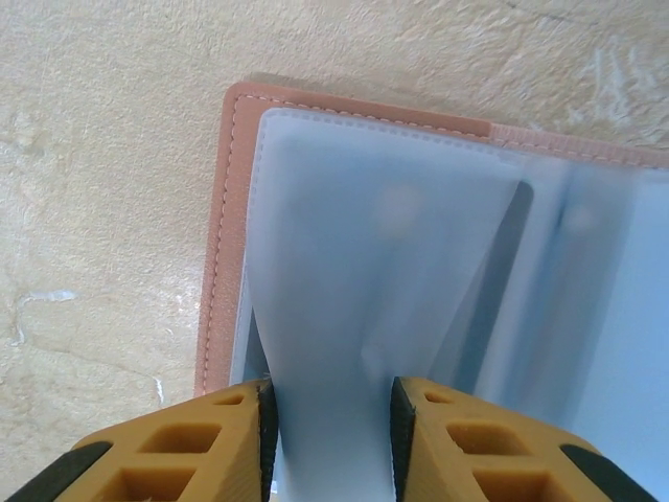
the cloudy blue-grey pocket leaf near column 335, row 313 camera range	9.5 centimeters.
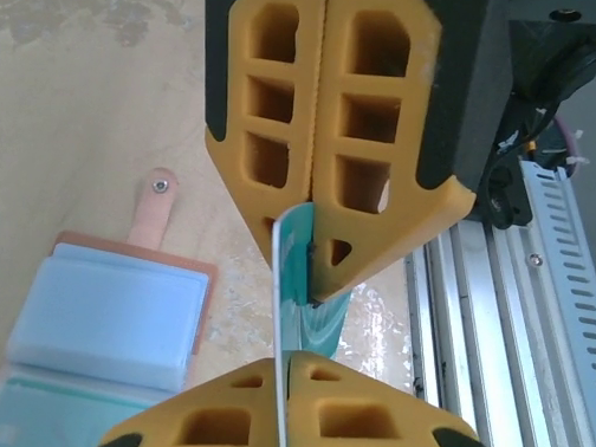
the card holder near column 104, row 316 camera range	26.3 centimeters.
